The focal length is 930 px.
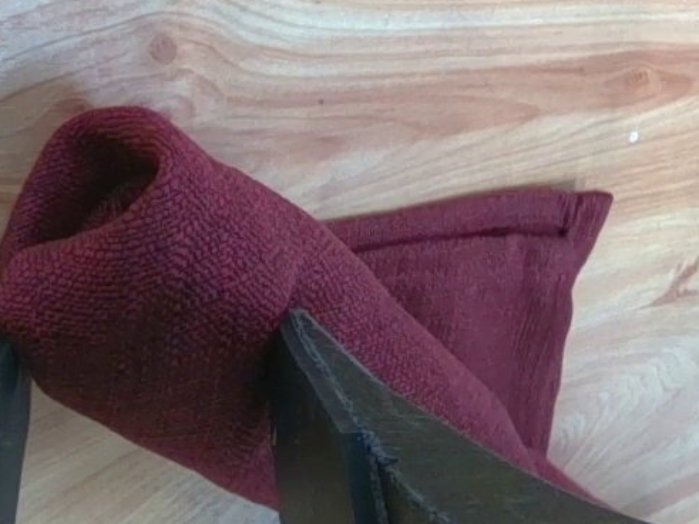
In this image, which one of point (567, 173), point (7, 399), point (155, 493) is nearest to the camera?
point (7, 399)

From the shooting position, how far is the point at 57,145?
138 millimetres

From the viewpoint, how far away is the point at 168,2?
0.149 m

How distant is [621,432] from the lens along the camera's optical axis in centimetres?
29.9

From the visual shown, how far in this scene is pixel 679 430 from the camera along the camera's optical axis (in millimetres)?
325

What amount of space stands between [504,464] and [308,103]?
0.099 m

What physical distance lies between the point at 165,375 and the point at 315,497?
4.3 cm

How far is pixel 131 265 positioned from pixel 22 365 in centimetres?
2.2

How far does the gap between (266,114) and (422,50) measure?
0.041m

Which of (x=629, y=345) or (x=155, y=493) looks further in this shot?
(x=629, y=345)

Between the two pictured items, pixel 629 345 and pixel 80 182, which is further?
pixel 629 345

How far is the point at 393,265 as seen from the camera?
204mm

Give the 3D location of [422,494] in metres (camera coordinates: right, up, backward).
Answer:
(0.005, -0.019, -0.080)

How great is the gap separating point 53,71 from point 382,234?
8.4 cm

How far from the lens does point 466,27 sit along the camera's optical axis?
0.657 feet

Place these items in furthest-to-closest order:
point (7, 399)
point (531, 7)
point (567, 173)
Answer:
point (567, 173) → point (531, 7) → point (7, 399)

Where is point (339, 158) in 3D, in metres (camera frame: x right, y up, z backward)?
(-0.003, 0.021, -0.186)

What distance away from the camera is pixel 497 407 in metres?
0.207

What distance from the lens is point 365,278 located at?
0.566 feet

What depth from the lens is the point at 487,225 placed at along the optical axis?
0.222 m

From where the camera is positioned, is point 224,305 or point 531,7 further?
point 531,7

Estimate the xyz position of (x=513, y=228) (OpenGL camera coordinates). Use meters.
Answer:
(0.037, 0.008, -0.228)

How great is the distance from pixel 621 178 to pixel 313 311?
0.127 m
